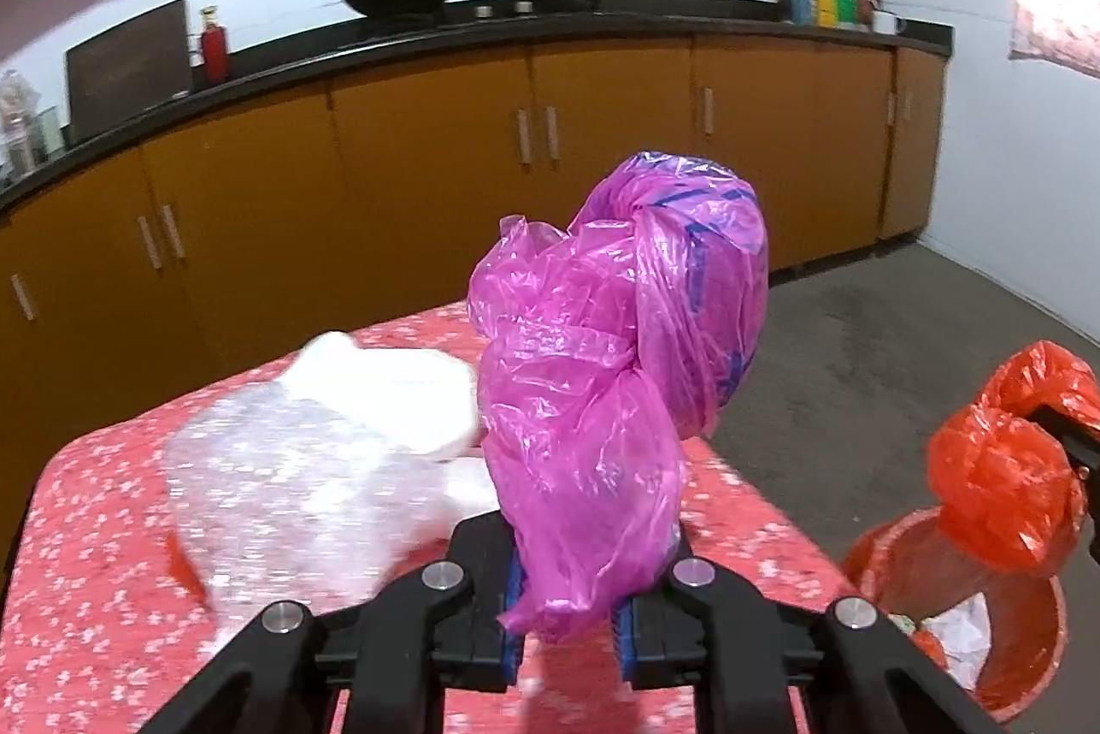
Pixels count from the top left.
Before I do anything, I need to know how wide the magenta plastic bag is. Reply in plain English.
For the magenta plastic bag, the width is 55 mm.
Can you tell how far the magenta plastic bag is from the camera? Reply in plain English.
The magenta plastic bag lies at roughly 106 mm from the camera.
